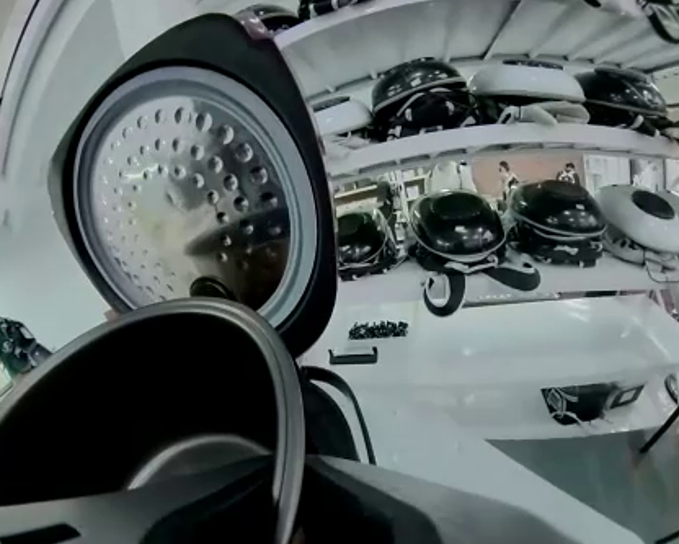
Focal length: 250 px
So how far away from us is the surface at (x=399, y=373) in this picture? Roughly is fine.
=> 102 centimeters
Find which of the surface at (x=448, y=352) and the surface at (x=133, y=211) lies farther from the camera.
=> the surface at (x=448, y=352)
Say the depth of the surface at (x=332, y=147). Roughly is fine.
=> 71 centimeters
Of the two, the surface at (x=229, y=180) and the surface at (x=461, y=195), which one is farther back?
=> the surface at (x=461, y=195)
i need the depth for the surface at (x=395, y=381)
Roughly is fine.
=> 98 centimeters
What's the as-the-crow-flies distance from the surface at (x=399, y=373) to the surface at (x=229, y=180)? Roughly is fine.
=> 105 centimeters
